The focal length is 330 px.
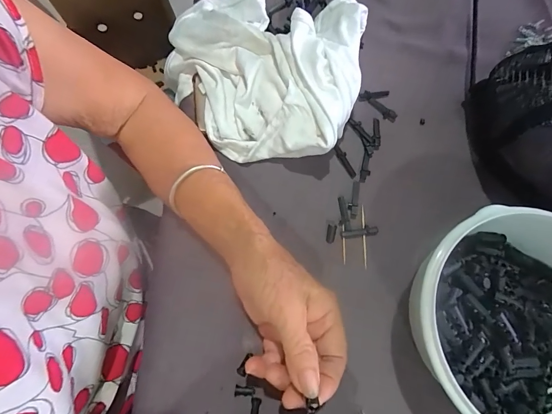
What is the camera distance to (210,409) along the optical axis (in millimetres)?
288

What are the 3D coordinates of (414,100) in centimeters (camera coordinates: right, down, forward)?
(15.4, -11.9, 34.9)

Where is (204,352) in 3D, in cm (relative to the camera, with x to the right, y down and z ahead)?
(-6.0, 12.4, 29.7)

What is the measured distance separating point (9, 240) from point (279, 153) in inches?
8.41

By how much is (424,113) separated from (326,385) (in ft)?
0.92

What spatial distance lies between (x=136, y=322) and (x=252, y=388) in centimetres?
14.1

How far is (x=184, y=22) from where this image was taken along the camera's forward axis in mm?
389

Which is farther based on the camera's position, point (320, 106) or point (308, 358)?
point (320, 106)

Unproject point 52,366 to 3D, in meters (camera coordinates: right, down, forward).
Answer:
(-0.149, 0.106, 0.243)

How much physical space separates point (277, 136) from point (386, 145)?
117mm

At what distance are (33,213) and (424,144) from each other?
339 mm

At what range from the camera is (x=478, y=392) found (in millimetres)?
234

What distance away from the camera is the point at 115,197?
0.33 metres

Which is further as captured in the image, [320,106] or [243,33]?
[243,33]

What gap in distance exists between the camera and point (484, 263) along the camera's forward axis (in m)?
0.28

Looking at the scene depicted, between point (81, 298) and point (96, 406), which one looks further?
point (96, 406)

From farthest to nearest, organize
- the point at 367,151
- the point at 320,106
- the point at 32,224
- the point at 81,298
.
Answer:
the point at 367,151 → the point at 320,106 → the point at 81,298 → the point at 32,224

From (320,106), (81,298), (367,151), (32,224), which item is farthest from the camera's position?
(367,151)

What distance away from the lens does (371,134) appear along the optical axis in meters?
0.34

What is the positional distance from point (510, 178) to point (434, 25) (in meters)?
0.21

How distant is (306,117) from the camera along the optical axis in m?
0.31

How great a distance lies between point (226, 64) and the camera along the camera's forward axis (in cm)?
34.6

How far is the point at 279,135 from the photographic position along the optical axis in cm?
32.0
